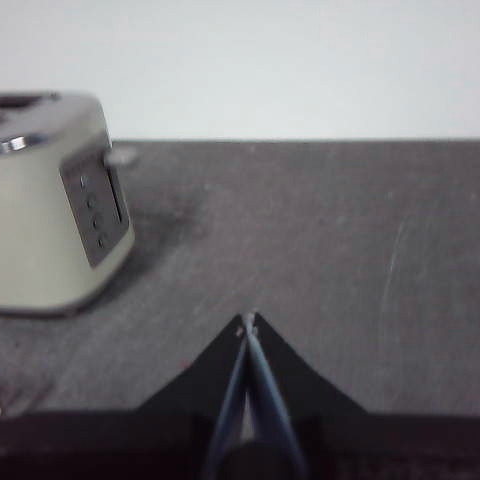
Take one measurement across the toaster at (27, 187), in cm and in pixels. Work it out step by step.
True size ~ 20.7 cm
Endpoints: (27, 93), (27, 315)
Size in pixels = 315 - 93 = 222 px
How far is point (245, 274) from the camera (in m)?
0.468
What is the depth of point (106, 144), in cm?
42.1
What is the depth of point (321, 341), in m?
0.381
